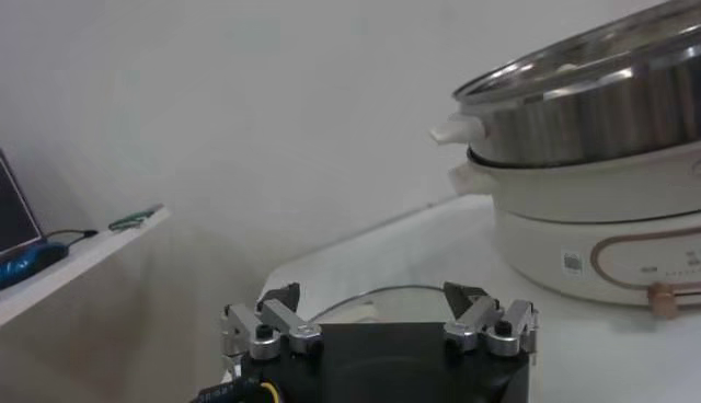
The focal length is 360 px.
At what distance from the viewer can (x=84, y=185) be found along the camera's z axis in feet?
2.349

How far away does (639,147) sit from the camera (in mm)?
253

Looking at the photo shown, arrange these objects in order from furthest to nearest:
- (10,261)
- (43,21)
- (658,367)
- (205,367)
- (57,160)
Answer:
(205,367), (57,160), (43,21), (10,261), (658,367)

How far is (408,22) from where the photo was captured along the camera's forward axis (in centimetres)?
62.4

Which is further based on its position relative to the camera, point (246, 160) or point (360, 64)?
point (246, 160)

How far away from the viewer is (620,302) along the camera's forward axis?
31.0 cm

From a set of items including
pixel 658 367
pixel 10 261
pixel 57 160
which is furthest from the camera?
pixel 57 160

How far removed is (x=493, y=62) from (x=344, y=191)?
1.185 feet

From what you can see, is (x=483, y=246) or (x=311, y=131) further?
(x=311, y=131)

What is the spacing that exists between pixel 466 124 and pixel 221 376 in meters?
0.823

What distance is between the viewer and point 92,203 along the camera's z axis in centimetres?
72.7

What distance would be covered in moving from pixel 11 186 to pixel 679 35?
905 mm

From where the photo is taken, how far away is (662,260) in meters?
0.278

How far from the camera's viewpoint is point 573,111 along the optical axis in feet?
0.869

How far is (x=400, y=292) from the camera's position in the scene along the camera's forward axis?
1.571ft

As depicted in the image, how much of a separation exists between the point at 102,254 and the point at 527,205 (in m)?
0.513

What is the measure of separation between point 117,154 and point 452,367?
0.768m

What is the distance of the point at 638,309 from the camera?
31.3 cm

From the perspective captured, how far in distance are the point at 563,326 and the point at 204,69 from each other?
0.669m

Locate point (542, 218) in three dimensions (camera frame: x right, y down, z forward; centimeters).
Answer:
(17.6, 1.3, 33.4)

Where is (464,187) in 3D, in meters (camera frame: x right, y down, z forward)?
(0.120, -0.018, 0.387)

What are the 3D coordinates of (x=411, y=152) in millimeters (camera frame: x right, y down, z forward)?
(111, -101, 696)

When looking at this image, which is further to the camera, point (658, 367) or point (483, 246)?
point (483, 246)
